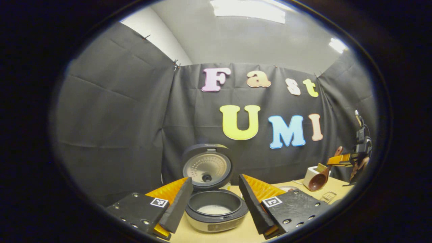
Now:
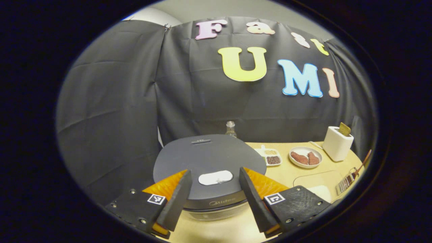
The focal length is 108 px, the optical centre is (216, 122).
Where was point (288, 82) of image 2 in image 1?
[275, 137]
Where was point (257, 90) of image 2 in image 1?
[249, 146]
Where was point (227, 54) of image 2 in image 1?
[227, 113]
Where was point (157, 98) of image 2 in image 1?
[163, 144]
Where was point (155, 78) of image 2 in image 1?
[163, 124]
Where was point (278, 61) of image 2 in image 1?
[269, 118]
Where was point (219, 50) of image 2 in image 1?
[221, 108]
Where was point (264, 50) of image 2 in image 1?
[259, 108]
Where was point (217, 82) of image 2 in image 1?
[216, 138]
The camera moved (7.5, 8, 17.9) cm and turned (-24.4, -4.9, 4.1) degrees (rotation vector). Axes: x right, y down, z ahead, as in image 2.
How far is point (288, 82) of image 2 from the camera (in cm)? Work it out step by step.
In image 1: (275, 137)
Lens distortion: too large to triangulate
Depth by eye ≈ 57.9 cm
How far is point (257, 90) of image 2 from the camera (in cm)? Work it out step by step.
In image 1: (249, 146)
Lens distortion: too large to triangulate
Depth by eye ≈ 65.3 cm
